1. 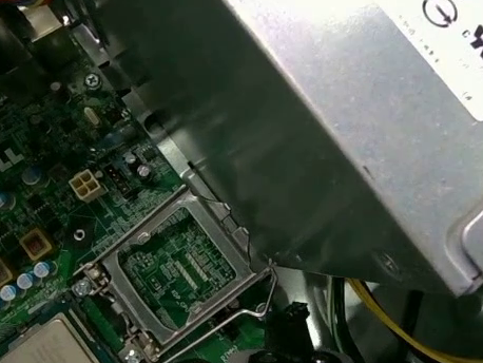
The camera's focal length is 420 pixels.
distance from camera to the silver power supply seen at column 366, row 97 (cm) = 5.7
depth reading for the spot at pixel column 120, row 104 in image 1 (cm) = 19.7
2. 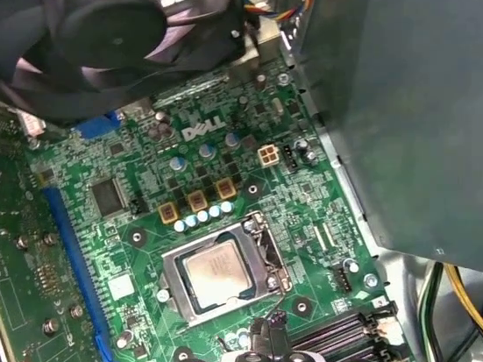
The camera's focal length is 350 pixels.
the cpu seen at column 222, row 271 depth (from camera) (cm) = 19.8
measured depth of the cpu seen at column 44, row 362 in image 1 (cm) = 17.1
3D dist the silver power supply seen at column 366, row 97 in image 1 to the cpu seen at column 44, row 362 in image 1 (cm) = 17.0
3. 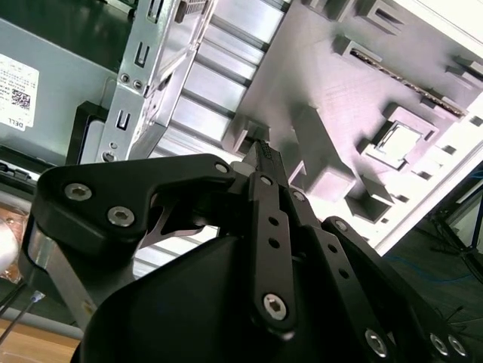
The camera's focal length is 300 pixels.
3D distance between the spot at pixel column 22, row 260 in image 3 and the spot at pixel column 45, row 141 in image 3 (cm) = 12.7
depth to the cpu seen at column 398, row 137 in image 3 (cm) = 32.6
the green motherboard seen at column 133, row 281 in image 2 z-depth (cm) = 20.5
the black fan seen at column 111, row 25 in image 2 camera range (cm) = 11.0
